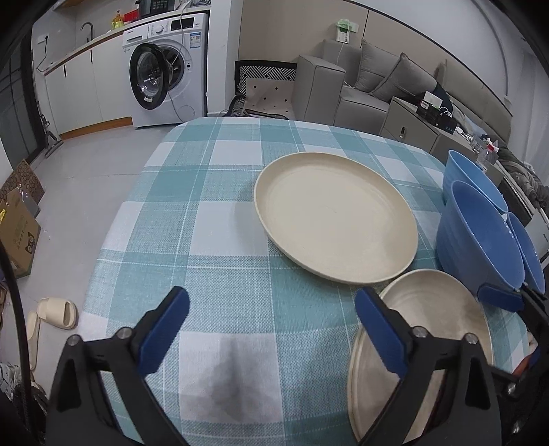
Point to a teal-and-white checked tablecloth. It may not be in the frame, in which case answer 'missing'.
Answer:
column 213, row 220
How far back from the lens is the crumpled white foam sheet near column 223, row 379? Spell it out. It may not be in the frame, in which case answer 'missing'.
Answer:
missing
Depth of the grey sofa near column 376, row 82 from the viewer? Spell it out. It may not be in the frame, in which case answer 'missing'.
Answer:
one hundred twenty centimetres
